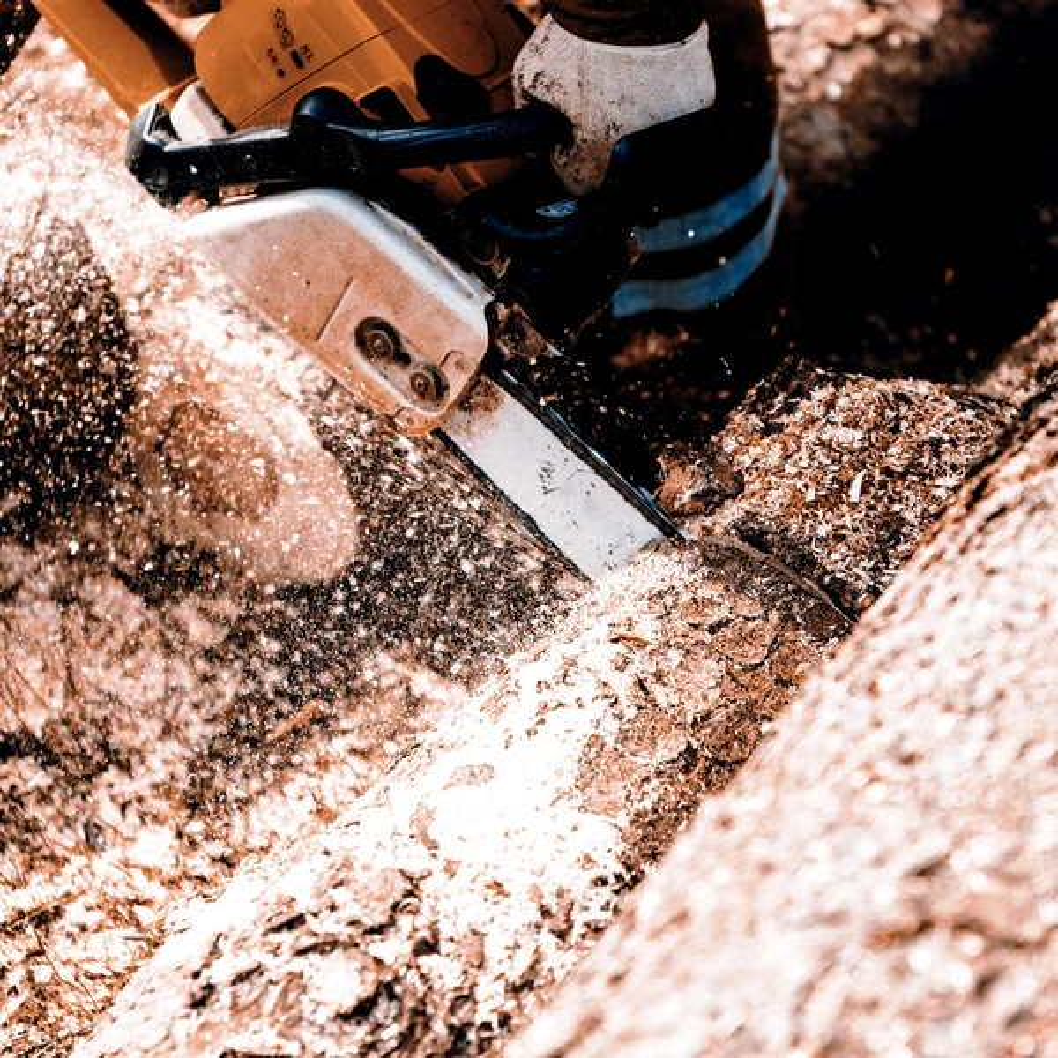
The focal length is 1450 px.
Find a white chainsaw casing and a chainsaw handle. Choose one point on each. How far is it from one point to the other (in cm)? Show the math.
White chainsaw casing: at (355, 288), depth ≈ 91.6 cm
Chainsaw handle: at (327, 149), depth ≈ 86.4 cm
Offset across the image ≈ 7.5 cm
Depth offset = 91.6 − 86.4 = 5.2 cm
Total distance = √(offset across the image² + depth offset²) = √(7.5² + 5.2²) = 9.1 cm
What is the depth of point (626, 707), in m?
0.80
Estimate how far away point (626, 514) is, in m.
0.91
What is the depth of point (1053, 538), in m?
0.64
